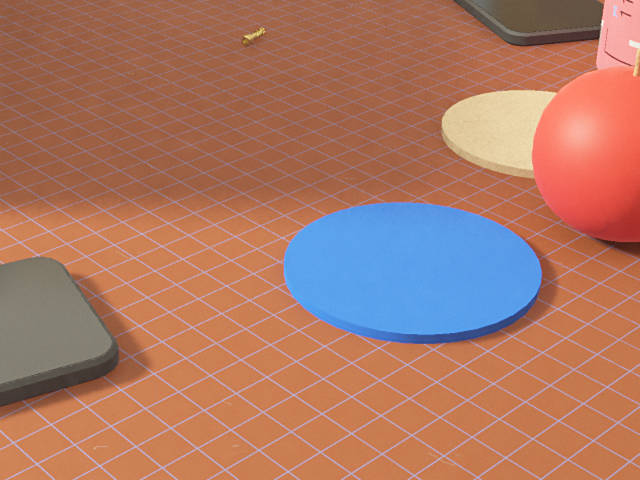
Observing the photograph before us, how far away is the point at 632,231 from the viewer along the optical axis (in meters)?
0.452

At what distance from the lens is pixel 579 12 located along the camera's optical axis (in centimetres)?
69.6

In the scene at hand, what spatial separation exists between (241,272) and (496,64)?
25.3 centimetres

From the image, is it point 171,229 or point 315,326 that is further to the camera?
point 171,229

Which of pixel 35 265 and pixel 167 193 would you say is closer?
pixel 35 265

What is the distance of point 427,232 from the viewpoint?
0.472 meters

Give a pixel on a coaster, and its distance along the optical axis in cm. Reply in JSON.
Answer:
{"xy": [412, 273], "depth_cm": 44.5}

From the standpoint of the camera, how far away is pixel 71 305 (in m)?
0.414

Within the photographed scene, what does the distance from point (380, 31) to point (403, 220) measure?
234 millimetres

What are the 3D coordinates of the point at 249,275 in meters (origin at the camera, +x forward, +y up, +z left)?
(0.449, -0.013, 0.027)

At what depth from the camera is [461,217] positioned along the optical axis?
0.484 meters

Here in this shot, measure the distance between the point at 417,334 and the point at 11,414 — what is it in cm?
13.7

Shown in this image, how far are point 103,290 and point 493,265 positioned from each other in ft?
0.480

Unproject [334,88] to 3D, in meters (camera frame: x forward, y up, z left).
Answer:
(0.611, 0.078, -0.007)

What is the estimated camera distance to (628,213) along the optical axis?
17.49 inches

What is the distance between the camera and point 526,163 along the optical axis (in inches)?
20.80

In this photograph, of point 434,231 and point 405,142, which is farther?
point 405,142

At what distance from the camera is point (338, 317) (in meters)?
0.418
